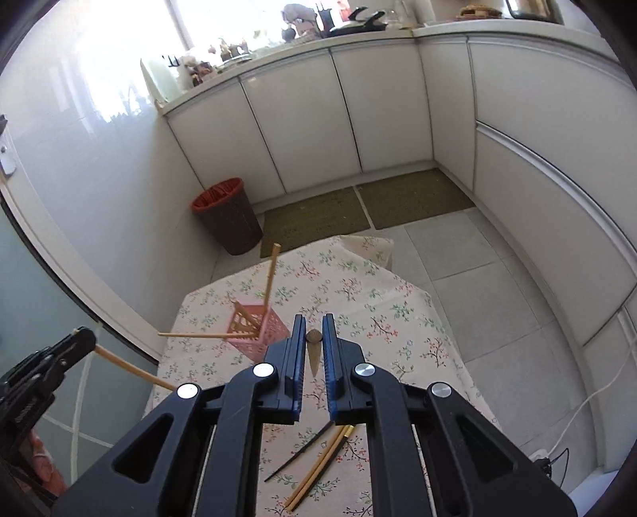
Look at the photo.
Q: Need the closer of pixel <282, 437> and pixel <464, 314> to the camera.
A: pixel <282, 437>
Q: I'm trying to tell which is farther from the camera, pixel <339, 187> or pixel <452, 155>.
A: pixel <339, 187>
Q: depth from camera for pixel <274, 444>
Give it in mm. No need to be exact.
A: approximately 314 mm
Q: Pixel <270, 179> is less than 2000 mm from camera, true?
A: yes
